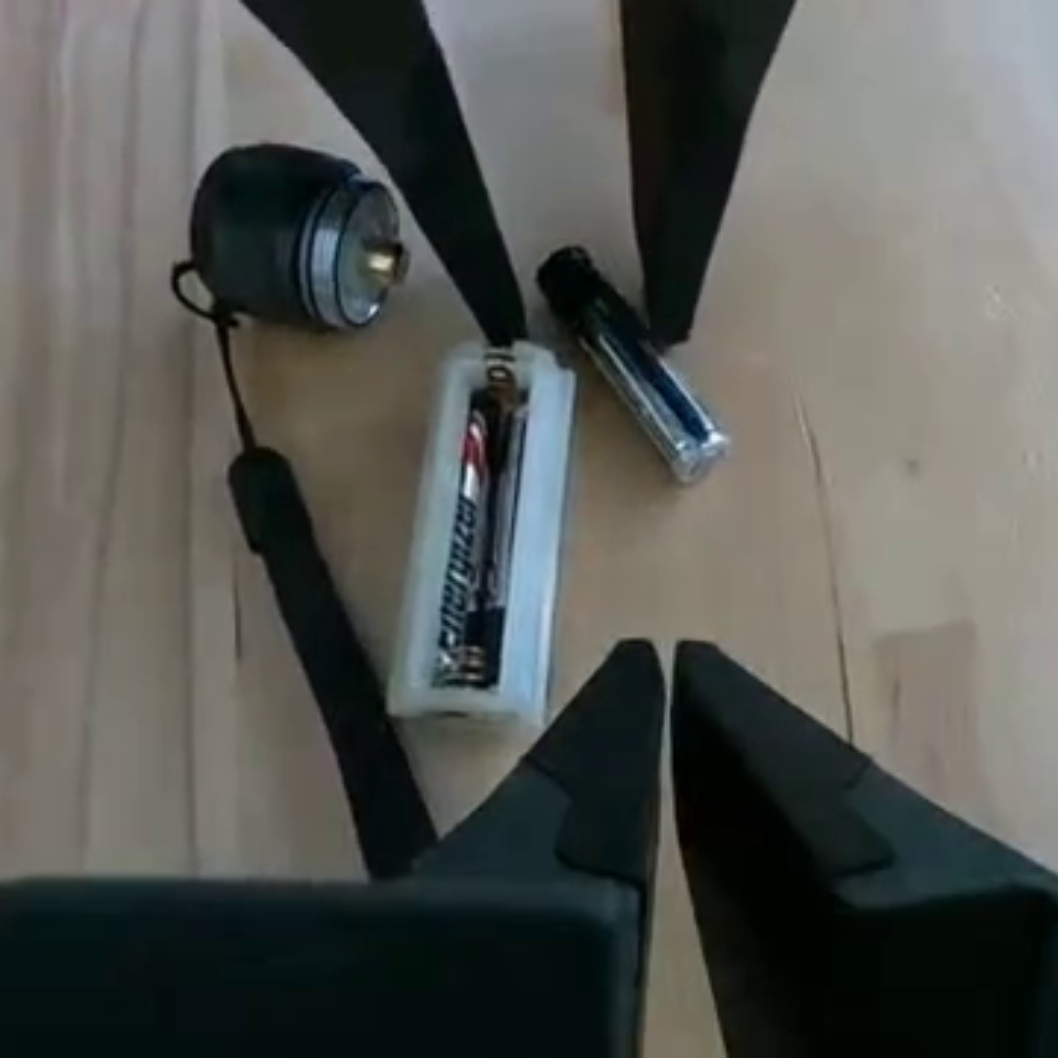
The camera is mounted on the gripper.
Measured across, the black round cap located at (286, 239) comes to 3.2 cm.
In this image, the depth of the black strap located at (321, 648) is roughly 13.8 cm.
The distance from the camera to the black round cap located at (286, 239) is 14.4 cm.
